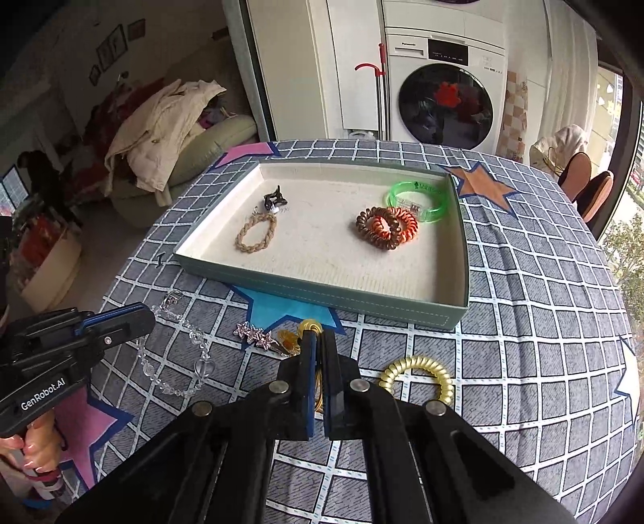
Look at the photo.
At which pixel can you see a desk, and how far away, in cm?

(523,343), 15.8 centimeters

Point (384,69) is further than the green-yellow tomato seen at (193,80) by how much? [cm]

not in frame

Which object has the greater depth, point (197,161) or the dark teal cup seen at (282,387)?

not in view

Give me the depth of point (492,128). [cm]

84.9 centimeters

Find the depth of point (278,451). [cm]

14.4 centimeters

